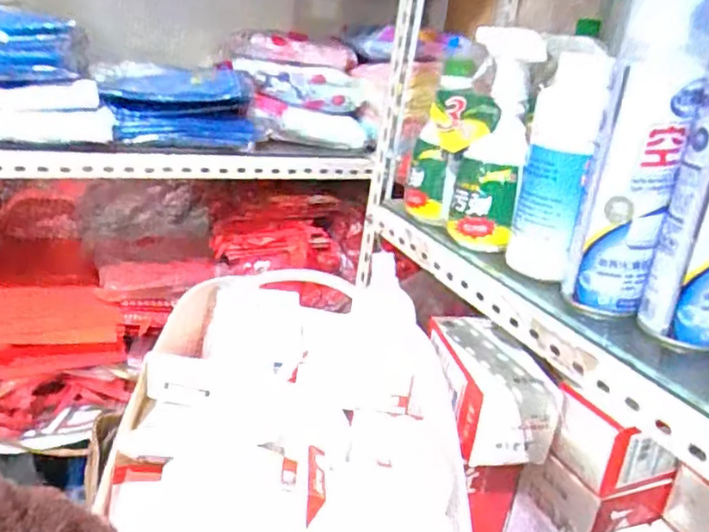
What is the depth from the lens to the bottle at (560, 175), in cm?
53.5
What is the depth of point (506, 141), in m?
0.573
